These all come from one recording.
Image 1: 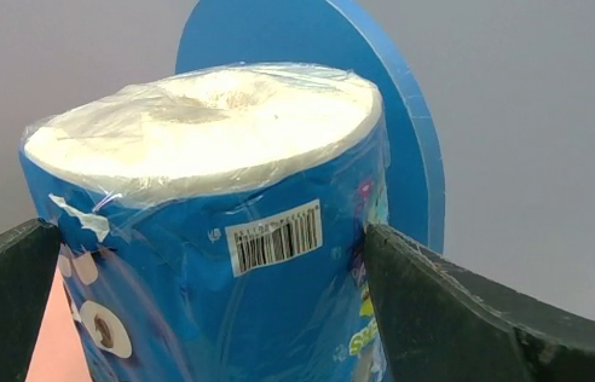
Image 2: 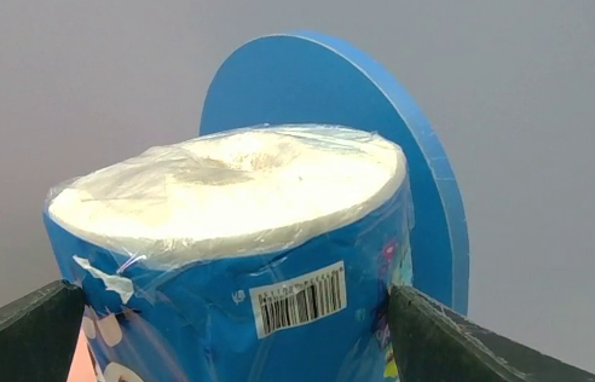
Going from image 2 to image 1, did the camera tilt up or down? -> Down.
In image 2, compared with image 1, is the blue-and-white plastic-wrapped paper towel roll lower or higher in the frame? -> Lower.
